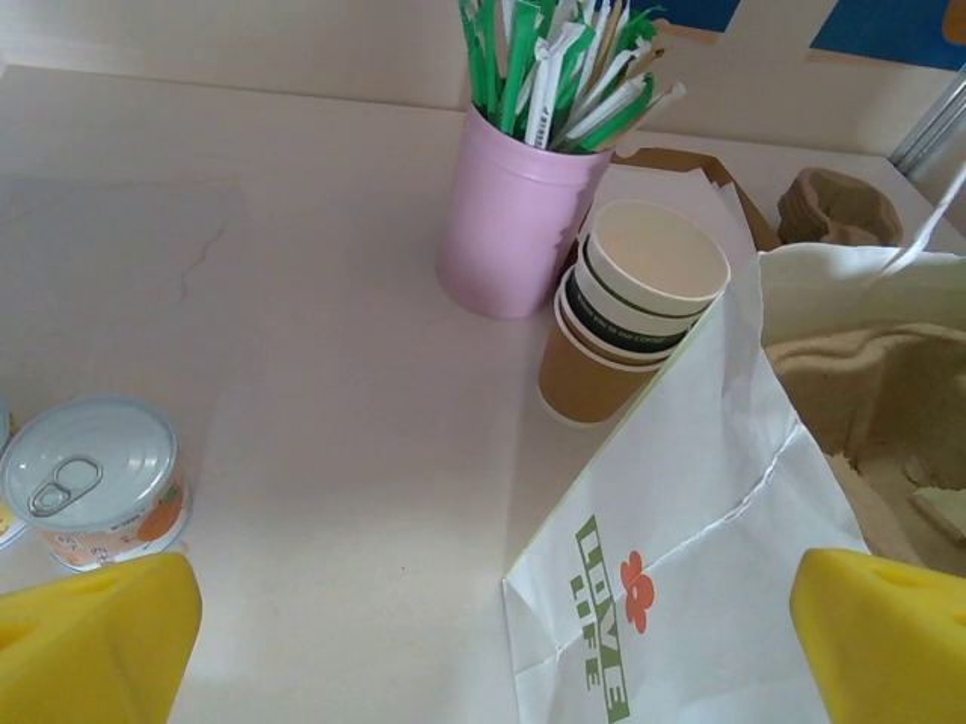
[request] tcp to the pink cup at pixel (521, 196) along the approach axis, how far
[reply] 344 mm.
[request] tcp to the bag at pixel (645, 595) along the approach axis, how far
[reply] 66 mm.
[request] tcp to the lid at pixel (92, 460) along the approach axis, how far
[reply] 170 mm.
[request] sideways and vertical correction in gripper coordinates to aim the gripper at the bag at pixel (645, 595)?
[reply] Right: 48 mm; down: 74 mm.
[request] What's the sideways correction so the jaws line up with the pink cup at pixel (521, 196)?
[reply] Right: 21 mm.
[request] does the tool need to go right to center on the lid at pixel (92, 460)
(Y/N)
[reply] N.
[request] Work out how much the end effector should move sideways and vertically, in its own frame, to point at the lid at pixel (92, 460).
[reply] Left: 196 mm; down: 98 mm.
